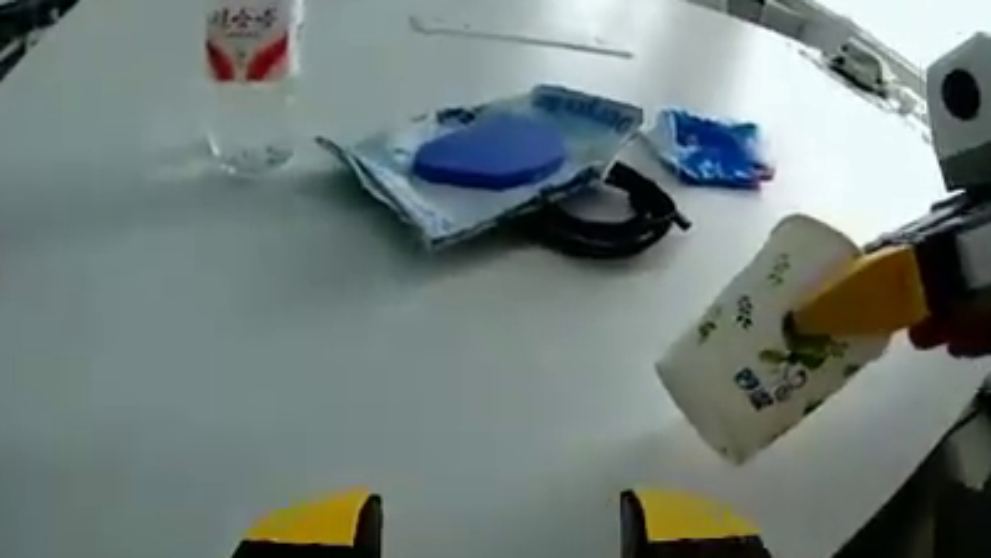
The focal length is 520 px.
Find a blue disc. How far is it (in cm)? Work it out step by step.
Pixel: (505, 149)
Endpoints: (418, 151), (564, 151)
Apparent span = 564 - 418 = 146 px
Real span ≈ 9.3 cm
Depth = focal length × real span / apparent span = 520 × 9.3 / 146 = 33.1 cm
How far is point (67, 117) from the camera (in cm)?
27.4
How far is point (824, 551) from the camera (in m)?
0.18
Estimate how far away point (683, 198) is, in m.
0.38
